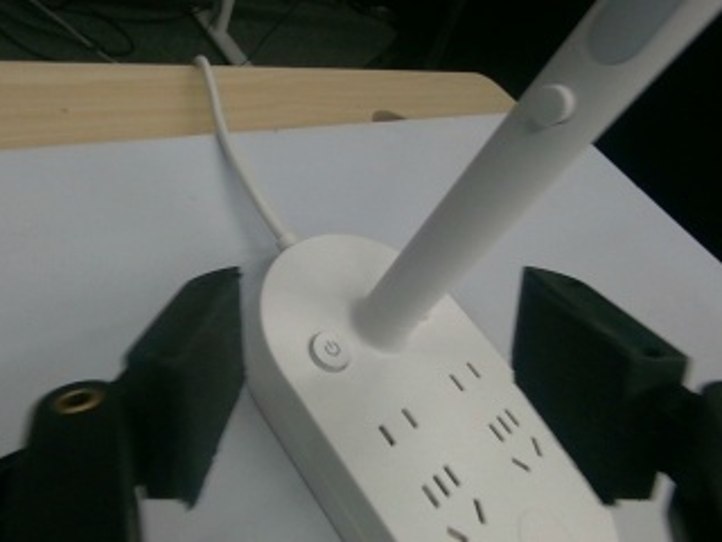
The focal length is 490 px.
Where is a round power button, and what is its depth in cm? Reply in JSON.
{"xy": [328, 344], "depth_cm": 18.5}
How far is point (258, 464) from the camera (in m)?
0.179
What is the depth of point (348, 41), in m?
2.021
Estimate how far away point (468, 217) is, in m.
0.148
